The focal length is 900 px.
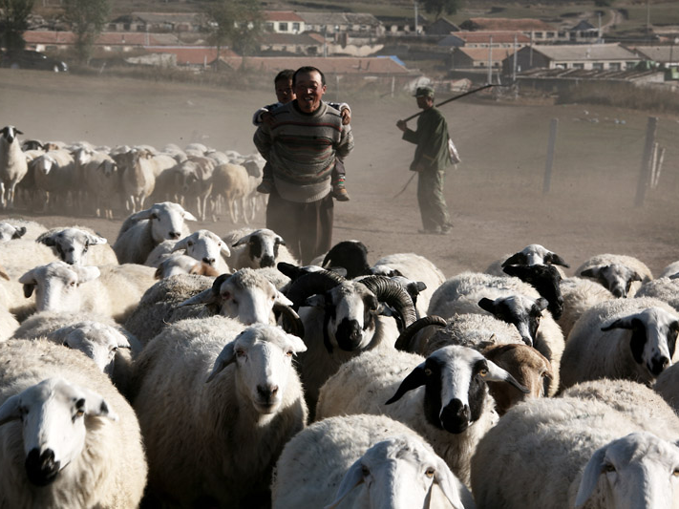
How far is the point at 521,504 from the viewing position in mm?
4070

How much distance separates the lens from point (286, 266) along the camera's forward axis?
7111 millimetres

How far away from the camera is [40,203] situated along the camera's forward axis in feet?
61.2

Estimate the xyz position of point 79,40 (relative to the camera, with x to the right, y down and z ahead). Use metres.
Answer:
(-18.68, -15.38, 64.18)

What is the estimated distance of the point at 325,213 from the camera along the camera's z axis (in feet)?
28.5

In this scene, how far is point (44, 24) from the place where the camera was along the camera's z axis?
76.8m

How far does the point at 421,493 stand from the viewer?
331 centimetres

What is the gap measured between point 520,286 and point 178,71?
46.5 m

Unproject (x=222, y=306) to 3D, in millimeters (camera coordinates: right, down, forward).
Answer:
(-826, 366, 6350)

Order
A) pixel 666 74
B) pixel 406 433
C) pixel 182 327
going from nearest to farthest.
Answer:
pixel 406 433
pixel 182 327
pixel 666 74

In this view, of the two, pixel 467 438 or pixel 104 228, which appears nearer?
pixel 467 438

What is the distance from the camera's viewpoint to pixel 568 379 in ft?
22.4

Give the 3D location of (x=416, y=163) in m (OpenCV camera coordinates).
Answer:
(1.27, -1.49, 14.74)

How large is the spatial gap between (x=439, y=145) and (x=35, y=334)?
32.2 ft

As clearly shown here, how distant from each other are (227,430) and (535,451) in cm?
180

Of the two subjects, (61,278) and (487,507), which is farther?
(61,278)

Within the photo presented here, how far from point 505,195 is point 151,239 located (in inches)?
466

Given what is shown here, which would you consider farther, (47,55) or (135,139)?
(47,55)

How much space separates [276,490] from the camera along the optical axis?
4292mm

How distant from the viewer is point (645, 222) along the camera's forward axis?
54.9 feet

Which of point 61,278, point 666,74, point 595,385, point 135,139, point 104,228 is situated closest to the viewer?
point 595,385

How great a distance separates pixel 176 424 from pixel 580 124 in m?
30.6

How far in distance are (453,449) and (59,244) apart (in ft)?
18.6
